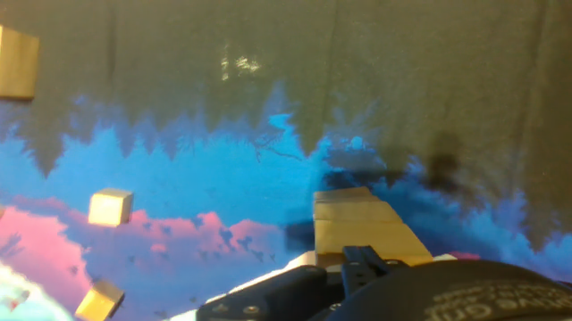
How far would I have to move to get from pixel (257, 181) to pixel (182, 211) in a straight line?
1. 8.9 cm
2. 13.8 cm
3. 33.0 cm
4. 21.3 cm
1.
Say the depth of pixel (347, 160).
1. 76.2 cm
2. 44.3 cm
2.
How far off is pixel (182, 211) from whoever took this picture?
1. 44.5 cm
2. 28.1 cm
1.
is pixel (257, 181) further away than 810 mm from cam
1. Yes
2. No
2.
